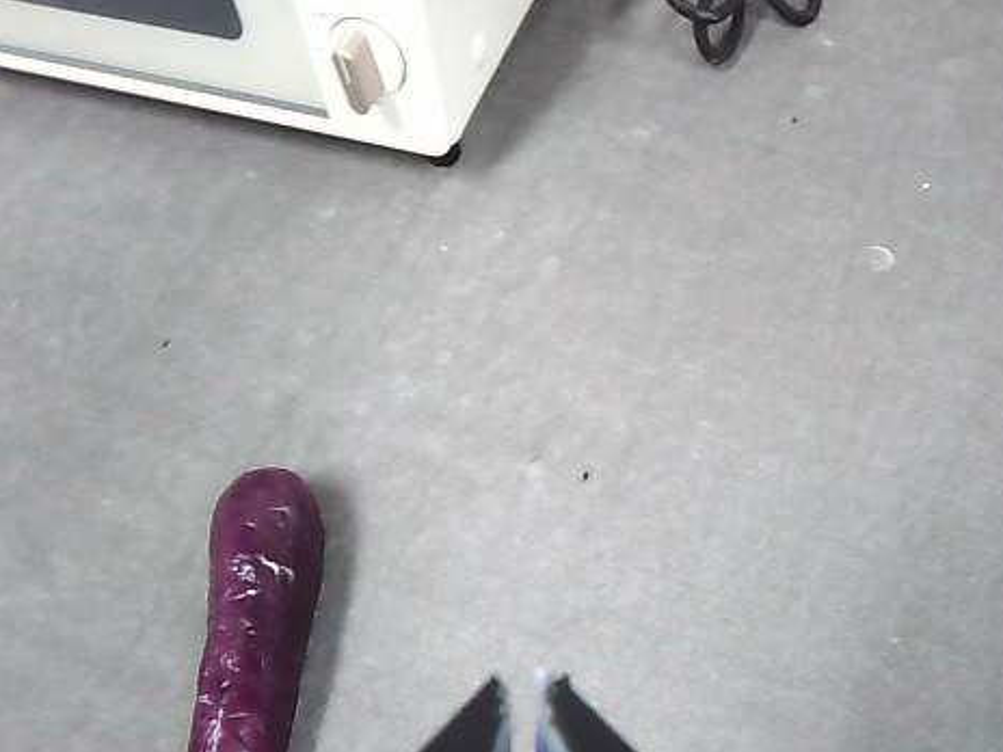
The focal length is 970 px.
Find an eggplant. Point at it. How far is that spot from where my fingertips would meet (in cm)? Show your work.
Where the fingertips would meet: pixel (533, 699), depth ≈ 13.4 cm
Eggplant: pixel (264, 530), depth ≈ 36.8 cm
Forward = object depth − fingertip depth = 36.8 − 13.4 = 23.4 cm
Right of the fingertips ≈ -10.2 cm
Down from the fingertips ≈ -1.9 cm
Total distance = √(forward² + right² + down²) = √(23.4² + (-10.2)² + (-1.9)²) = 25.6 cm
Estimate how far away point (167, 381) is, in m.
0.456
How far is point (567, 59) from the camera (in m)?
0.539
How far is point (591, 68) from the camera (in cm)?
53.5
